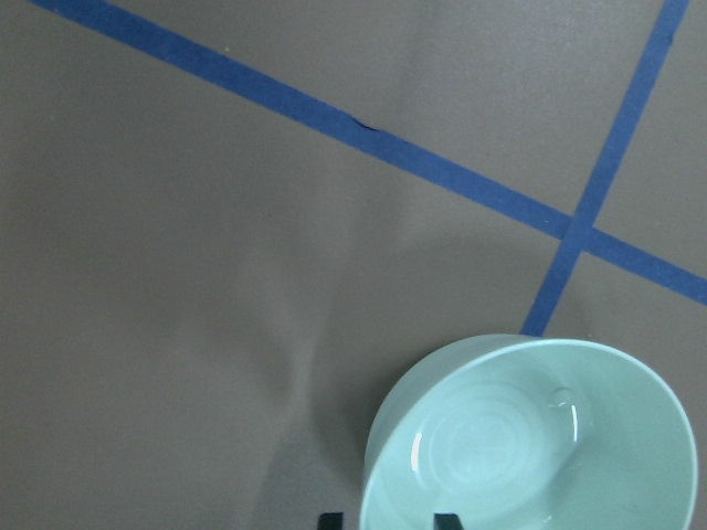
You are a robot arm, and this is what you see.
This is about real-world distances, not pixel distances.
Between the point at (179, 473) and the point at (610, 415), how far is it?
Roughly 165 millimeters in a straight line.

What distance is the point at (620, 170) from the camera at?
Approximately 200 millimeters.

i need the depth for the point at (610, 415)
It's 196 millimeters away.

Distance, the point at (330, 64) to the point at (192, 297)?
That's roughly 95 millimeters.

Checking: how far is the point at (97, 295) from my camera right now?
Close to 178 millimeters.

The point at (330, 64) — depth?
Roughly 177 millimeters.

